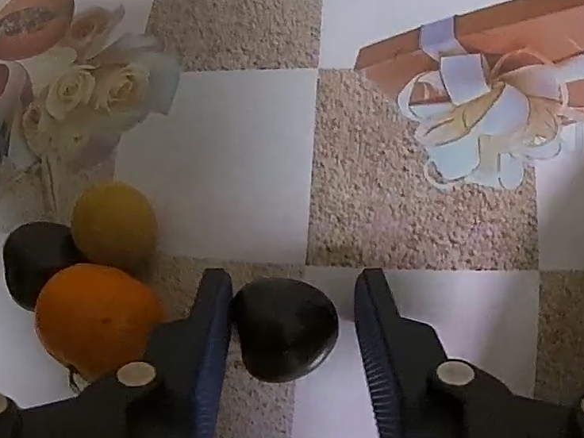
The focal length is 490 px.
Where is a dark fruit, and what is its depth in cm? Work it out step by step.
Location: (288, 324)
Endpoints: (239, 339), (336, 313)
Apparent size = √((336 − 239)² + (339 − 313)²) = 100 px
Real size ≈ 2.4 cm
Distance = focal length × real size ÷ apparent size = 490 × 2.4 ÷ 100 = 11.8 cm
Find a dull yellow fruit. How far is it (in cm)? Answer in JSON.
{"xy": [112, 223], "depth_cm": 12.8}
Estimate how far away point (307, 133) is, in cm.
14.5
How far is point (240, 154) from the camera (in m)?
0.15
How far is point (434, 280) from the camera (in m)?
0.12
